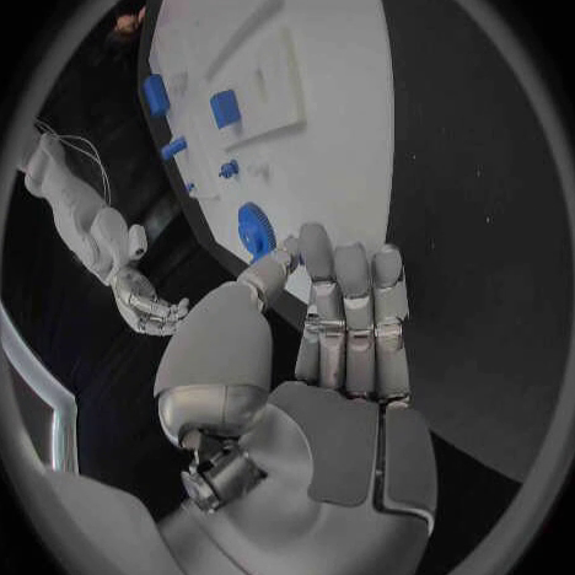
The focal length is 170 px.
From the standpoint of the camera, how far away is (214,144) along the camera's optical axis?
6.20 inches

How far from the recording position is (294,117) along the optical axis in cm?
8.3

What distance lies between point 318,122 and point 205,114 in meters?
0.144

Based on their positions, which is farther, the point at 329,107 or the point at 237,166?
the point at 237,166

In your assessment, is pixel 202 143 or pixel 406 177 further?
pixel 202 143

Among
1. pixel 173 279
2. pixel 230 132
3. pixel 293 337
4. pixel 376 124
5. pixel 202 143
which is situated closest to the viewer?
pixel 376 124

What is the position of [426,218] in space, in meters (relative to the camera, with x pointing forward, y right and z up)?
(0.072, 0.079, 0.032)

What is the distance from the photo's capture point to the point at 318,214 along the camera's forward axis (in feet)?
0.413

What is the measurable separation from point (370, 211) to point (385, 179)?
0.067 ft

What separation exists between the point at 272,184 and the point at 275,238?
0.056 metres

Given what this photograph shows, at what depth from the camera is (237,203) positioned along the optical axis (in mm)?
205

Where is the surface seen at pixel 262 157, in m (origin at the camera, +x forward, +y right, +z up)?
(0.129, -0.022, 0.091)

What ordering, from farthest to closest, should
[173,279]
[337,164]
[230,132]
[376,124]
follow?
[173,279] > [230,132] > [337,164] > [376,124]

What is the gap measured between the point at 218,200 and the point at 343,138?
0.742 feet

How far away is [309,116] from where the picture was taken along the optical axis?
0.272ft

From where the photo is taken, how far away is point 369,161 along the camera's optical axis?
0.254 feet

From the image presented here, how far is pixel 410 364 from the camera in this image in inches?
5.39

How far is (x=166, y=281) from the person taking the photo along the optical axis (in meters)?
1.157

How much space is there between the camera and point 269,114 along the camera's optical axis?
0.090 meters

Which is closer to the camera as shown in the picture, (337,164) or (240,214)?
(337,164)

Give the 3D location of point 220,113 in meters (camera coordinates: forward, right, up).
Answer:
(0.092, -0.050, 0.103)

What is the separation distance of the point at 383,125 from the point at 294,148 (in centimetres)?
6.3

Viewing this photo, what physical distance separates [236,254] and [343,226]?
0.264 meters
